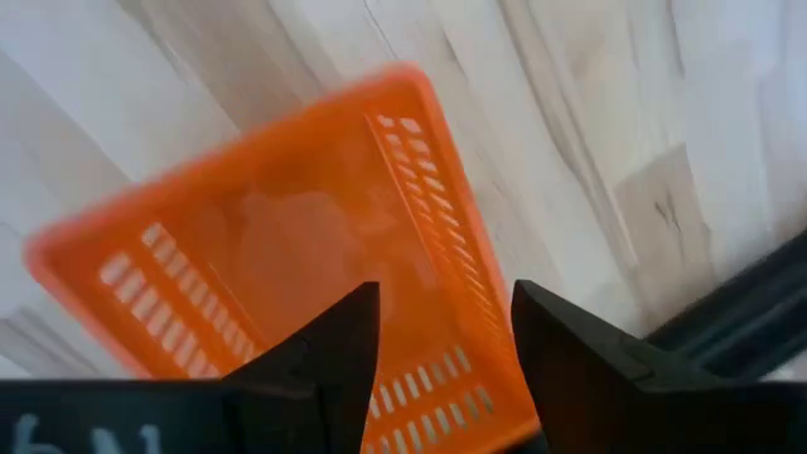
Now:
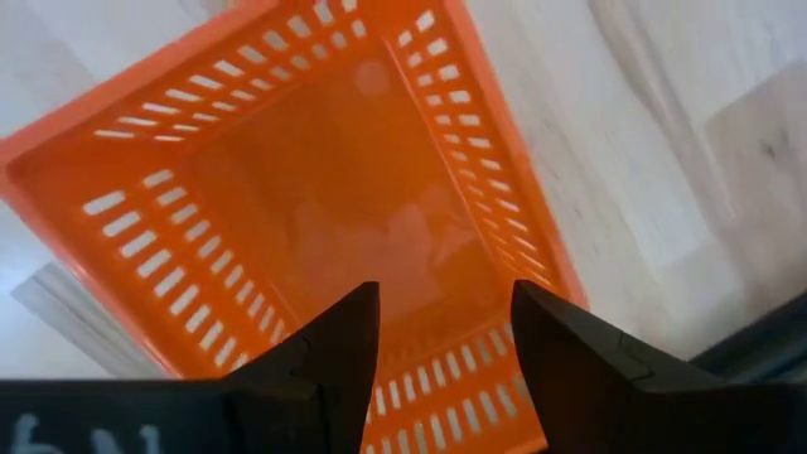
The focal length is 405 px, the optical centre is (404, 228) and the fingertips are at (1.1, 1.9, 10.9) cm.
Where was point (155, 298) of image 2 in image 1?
[150, 337]
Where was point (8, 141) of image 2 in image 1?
[41, 233]
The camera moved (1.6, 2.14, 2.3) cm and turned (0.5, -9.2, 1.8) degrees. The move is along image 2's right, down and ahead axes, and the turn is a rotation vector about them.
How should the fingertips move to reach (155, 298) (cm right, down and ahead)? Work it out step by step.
In image 1: (150, 337)
Lens distortion: small
With the camera's turn undone = (150, 337) rotated by (-0.5, 9.2, -1.8) degrees = (236, 338)
Shift in x = 236 − 155 = 81 px
Pixels from centre = 236 − 404 = -168 px
Depth = (focal length × move right − pixels from centre × move ahead) ÷ shift = (405 × 1.6 − (-168) × 2.3) ÷ 81 = (648 − (-386.4)) ÷ 81 = 1034.4 ÷ 81 = 12.8 cm
Right of the camera = (x − centre x) × depth ÷ focal length = (155 − 404) × 12.8 ÷ 405 = -7.9 cm
Down from the camera = (y − centre y) × depth ÷ focal length = (298 − 228) × 12.8 ÷ 405 = 2.2 cm
Offset = (right, down, depth) − fingertips = (-7.9, 2.2, 12.8) − (1.1, 1.9, 10.9) = (-9.0, 0.3, 1.9) cm
Between the fingers? no
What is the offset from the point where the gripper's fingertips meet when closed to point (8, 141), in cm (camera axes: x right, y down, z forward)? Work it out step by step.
In image 1: (41, 233)
Lens distortion: small
With the camera's turn undone = (41, 233) rotated by (-0.5, 9.2, -1.8) degrees = (145, 245)
Shift in x = 145 − 8 = 137 px
Pixels from centre = 145 − 404 = -259 px
Depth = (focal length × move right − pixels from centre × move ahead) ÷ shift = (405 × 1.6 − (-259) × 2.3) ÷ 137 = (648 − (-595.7)) ÷ 137 = 1243.7 ÷ 137 = 9.1 cm
Right of the camera = (x − centre x) × depth ÷ focal length = (8 − 404) × 9.1 ÷ 405 = -8.9 cm
Down from the camera = (y − centre y) × depth ÷ focal length = (141 − 228) × 9.1 ÷ 405 = -2.0 cm
Offset = (right, down, depth) − fingertips = (-8.9, -2.0, 9.1) − (1.1, 1.9, 10.9) = (-10.0, -3.9, -1.8) cm
Between the fingers? no
